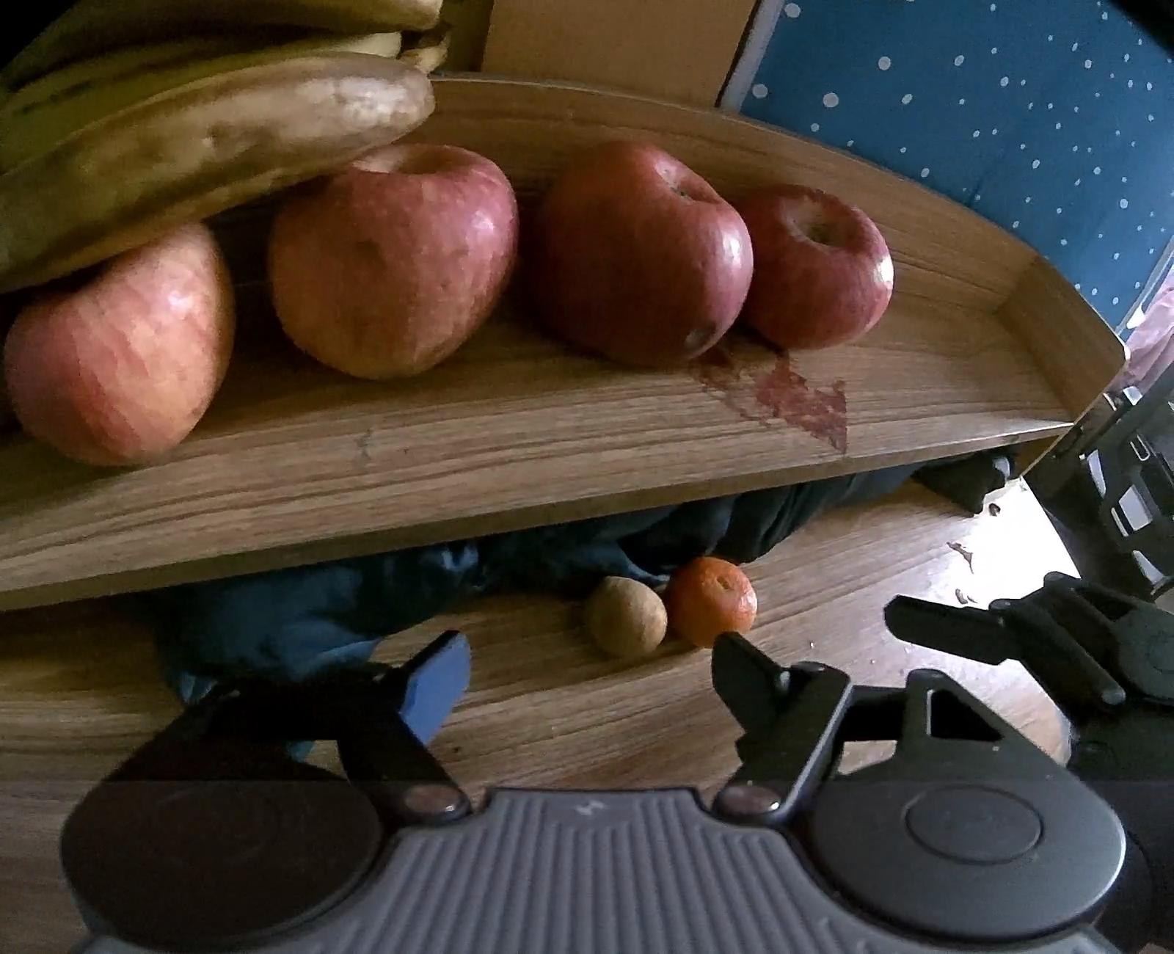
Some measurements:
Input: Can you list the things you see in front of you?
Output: I see bananas, four red apples, a wooden shelf, a small orange citrus fruit, a small brown round object, dark blue fabric, a blue surface with white dots and black gripper parts.
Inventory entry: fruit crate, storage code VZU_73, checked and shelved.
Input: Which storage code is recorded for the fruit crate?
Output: The storage code recorded for the fruit crate is VZU_73.
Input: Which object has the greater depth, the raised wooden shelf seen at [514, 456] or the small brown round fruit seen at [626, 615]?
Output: The small brown round fruit
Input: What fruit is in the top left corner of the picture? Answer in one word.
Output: Bananas
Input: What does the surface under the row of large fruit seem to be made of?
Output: It seems to be made of wood or a wood-grain board.
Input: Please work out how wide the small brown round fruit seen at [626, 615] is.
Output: 3cm
